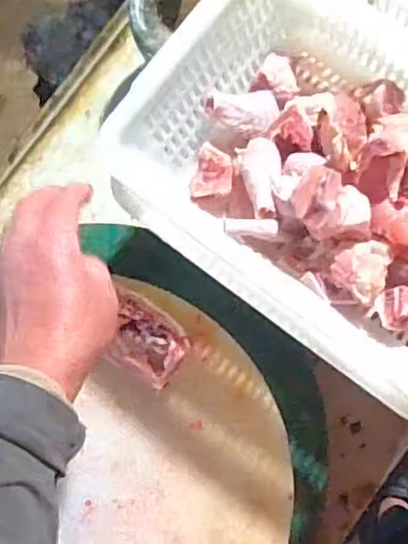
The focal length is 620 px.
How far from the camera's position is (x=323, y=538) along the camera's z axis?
62.5cm

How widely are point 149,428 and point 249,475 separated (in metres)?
0.106

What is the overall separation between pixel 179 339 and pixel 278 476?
0.157 metres

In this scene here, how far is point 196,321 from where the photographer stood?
60.0cm

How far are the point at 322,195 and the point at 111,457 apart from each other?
0.326 metres

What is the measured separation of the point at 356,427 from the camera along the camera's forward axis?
659mm

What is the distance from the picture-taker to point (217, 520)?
0.575m

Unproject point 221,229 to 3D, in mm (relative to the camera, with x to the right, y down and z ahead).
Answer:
(17, -33, 519)

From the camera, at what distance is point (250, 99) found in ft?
1.815

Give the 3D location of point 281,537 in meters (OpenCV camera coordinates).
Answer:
(0.072, 0.248, 0.554)

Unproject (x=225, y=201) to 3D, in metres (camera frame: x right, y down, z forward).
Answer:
(0.021, -0.059, 0.555)

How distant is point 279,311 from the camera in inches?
19.42

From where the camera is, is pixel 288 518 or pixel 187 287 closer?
pixel 288 518

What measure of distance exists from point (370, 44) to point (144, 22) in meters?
0.239

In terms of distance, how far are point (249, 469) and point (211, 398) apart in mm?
76

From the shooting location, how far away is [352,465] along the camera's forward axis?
25.55 inches

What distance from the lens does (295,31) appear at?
0.577 metres

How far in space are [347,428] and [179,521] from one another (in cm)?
20.5

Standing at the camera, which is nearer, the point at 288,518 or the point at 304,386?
the point at 288,518

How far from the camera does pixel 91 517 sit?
600 mm
